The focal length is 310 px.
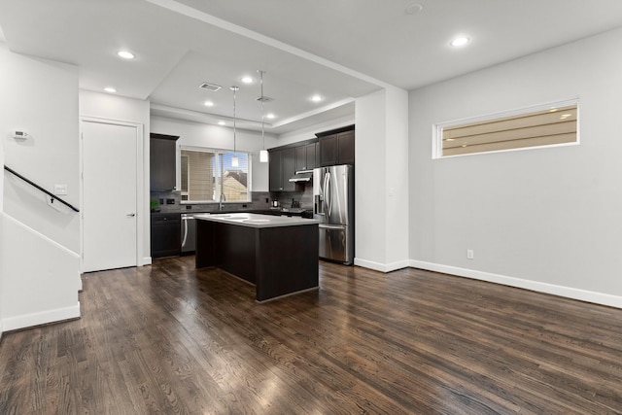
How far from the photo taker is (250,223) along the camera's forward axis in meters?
3.71

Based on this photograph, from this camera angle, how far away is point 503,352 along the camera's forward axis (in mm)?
2363

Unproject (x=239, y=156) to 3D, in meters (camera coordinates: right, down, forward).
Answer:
(-1.78, -1.26, 7.82)

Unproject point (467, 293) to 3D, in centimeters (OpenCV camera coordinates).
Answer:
(192, 104, 383)

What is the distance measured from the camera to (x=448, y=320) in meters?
2.99

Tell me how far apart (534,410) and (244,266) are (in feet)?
11.4

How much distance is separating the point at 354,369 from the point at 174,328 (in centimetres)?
165

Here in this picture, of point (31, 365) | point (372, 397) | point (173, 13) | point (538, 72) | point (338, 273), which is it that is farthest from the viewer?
point (338, 273)

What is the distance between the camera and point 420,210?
5.06 m

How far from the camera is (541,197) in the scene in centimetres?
380

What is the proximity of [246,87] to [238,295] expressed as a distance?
3.25m

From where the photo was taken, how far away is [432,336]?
2635 mm

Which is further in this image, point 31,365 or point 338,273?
point 338,273

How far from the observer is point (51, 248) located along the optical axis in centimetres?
292

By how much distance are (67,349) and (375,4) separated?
3.84 meters

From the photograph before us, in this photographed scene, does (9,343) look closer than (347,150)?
Yes

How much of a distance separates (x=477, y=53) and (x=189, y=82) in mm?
4003

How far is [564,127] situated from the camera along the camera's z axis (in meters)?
3.69

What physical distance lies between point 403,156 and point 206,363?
4.15m

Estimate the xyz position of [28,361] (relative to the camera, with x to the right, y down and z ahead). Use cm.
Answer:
(-202, 110, 225)

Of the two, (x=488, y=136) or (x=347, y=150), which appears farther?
(x=347, y=150)

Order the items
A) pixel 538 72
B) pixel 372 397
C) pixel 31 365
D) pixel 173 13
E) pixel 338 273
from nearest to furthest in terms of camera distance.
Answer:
pixel 372 397, pixel 31 365, pixel 173 13, pixel 538 72, pixel 338 273

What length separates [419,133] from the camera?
16.6 feet
